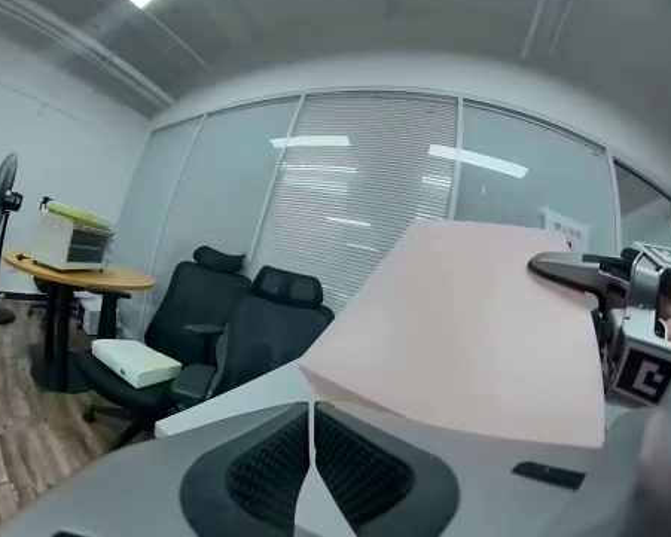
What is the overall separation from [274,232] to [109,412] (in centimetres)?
135.8

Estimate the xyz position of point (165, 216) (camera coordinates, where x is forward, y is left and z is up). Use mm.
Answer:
(1590, 1408, 480)

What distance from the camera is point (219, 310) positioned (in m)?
1.044

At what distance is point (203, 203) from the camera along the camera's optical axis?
150.2 cm

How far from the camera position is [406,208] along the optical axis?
3.878ft

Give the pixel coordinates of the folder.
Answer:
(476, 348)

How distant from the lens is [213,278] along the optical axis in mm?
1123

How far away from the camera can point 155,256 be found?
1553mm

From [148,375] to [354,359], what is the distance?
2.723ft

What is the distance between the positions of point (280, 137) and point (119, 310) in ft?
7.171

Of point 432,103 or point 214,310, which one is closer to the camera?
point 214,310

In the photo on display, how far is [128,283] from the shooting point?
944mm

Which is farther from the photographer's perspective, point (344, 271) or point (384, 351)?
point (344, 271)

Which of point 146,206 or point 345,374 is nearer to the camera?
point 345,374

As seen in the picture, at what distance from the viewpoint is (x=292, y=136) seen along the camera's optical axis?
1.421 m

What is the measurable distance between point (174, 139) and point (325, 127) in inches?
61.71

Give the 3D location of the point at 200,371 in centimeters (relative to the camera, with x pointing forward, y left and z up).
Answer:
(49.4, 35.7, -26.9)

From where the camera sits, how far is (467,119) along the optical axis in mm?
1186
